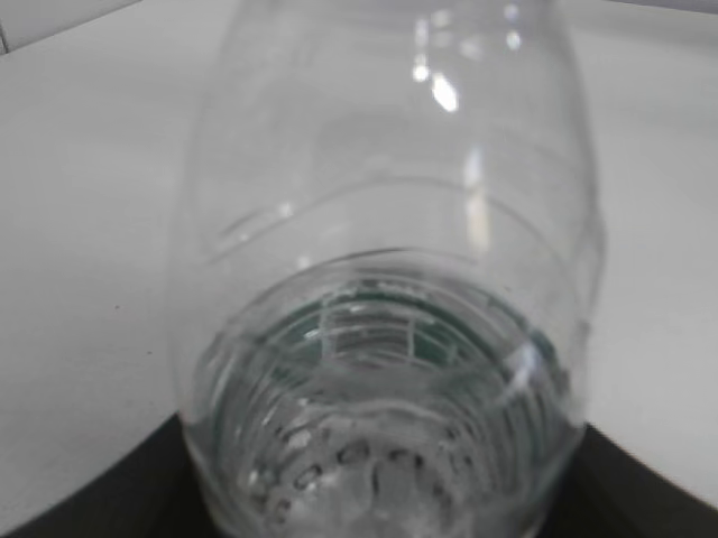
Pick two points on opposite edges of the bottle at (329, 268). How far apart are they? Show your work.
Real span: about 18.0 cm
Edge pixels: (171, 268), (600, 268)
Span in pixels = 600 - 171 = 429 px
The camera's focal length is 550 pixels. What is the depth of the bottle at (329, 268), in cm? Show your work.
Depth = focal length * real span / span in pixels = 550 * 18.0 / 429 = 23.1 cm
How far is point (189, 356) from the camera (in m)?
0.196
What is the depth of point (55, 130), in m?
0.300
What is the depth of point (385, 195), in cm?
28.1
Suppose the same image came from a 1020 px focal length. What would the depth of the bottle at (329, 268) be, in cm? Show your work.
Depth = focal length * real span / span in pixels = 1020 * 18.0 / 429 = 42.8 cm
